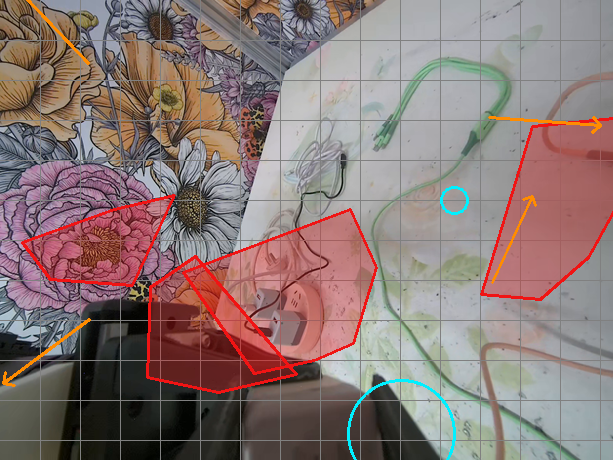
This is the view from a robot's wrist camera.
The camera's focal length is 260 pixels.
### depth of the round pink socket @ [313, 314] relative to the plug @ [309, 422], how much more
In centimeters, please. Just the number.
30.0

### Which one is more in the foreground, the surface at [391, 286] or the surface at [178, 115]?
surface at [391, 286]

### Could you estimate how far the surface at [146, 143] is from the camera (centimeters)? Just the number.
64.0

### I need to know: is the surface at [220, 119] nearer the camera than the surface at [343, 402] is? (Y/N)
N.

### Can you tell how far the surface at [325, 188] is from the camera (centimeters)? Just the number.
46.0

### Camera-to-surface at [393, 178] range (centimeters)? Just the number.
34.7

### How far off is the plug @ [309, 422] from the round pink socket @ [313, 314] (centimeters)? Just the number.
30.7

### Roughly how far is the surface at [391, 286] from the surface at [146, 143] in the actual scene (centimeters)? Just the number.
64.8

